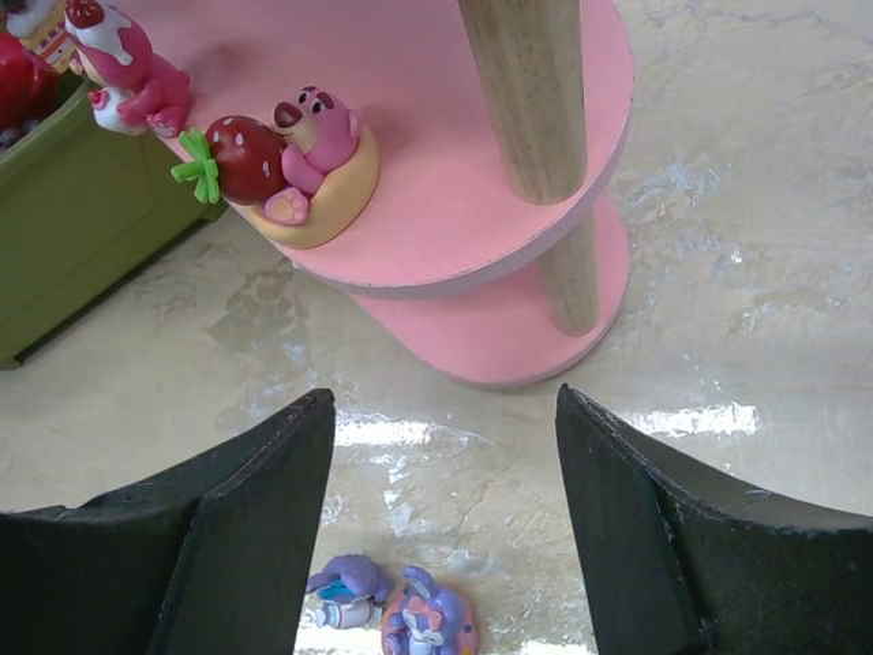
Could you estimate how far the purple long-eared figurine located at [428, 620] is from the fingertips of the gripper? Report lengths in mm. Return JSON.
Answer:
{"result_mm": 206}
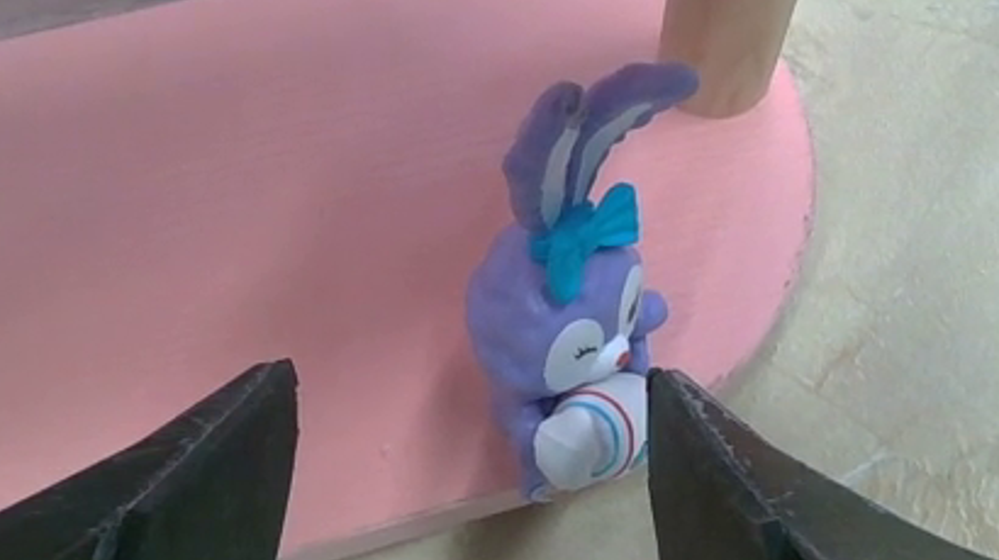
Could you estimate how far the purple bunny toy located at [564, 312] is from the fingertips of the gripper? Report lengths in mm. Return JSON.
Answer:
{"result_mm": 21}
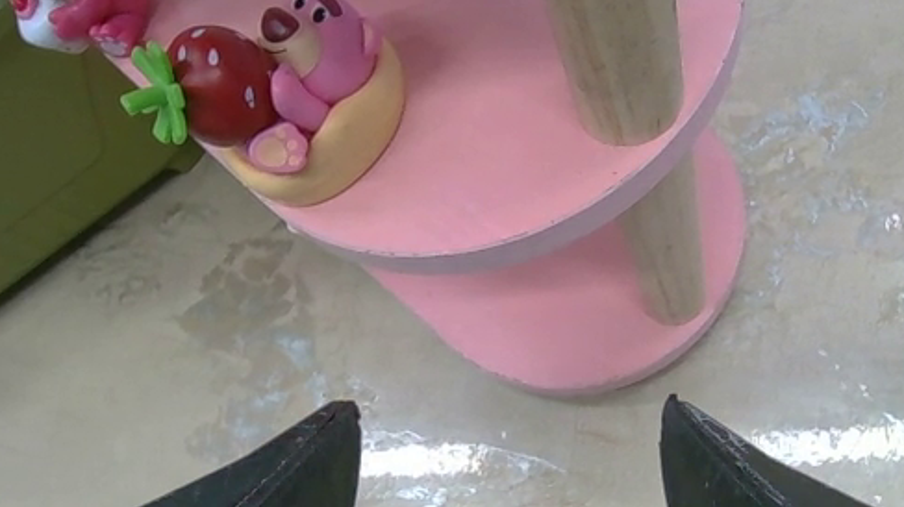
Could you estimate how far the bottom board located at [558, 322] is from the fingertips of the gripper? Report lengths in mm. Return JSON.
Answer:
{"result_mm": 221}
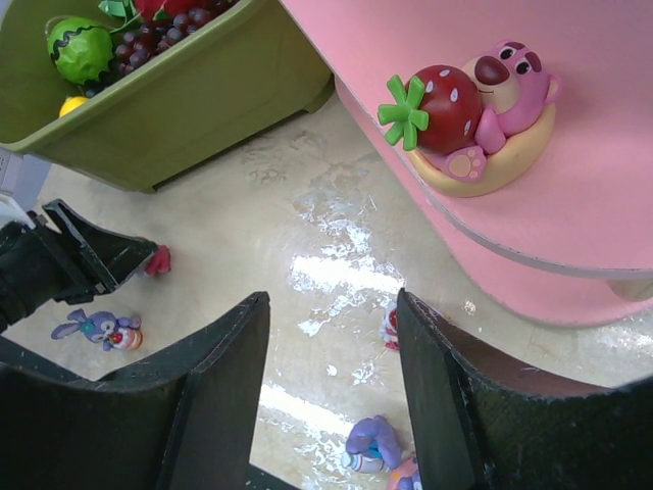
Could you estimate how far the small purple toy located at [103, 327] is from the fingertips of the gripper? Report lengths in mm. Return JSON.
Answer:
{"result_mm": 399}
